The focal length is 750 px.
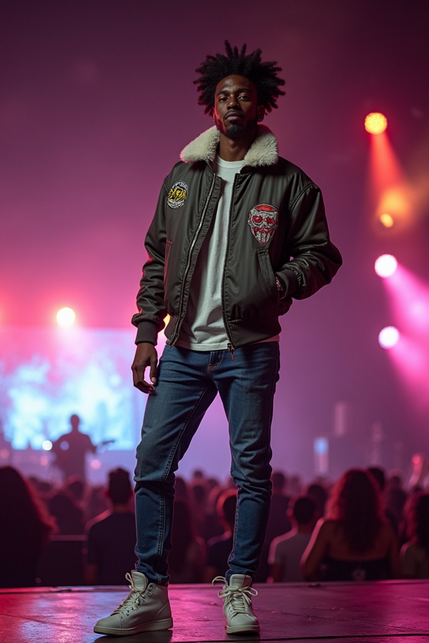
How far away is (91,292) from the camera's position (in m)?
10.6

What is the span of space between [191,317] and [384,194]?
7.20 metres

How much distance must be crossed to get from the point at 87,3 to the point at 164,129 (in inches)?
70.1

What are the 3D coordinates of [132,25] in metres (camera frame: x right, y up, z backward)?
(-0.70, 2.55, -6.49)

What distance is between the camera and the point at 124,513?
3.81 meters

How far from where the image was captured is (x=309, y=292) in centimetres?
222

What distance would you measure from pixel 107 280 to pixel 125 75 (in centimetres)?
371

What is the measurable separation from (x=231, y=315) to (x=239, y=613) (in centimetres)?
80

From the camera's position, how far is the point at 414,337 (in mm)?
12172

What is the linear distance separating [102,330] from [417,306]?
579cm

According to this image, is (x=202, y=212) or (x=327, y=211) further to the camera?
(x=327, y=211)

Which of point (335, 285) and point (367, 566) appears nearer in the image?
point (367, 566)

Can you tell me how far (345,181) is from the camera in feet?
28.8

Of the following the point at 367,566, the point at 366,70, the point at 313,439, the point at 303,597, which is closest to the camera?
the point at 303,597

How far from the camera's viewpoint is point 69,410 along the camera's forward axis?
1240cm

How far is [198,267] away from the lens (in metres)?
2.20

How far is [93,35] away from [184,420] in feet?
17.5

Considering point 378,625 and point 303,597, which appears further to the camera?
point 303,597

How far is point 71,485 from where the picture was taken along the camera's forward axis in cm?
645

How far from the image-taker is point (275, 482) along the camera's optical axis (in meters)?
5.80

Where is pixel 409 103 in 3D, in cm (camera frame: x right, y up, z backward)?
(194, 217, -749)

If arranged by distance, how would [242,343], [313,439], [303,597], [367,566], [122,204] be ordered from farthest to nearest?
[313,439], [122,204], [367,566], [303,597], [242,343]

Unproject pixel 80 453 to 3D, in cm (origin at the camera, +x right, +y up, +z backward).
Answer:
(-164, -161, -921)
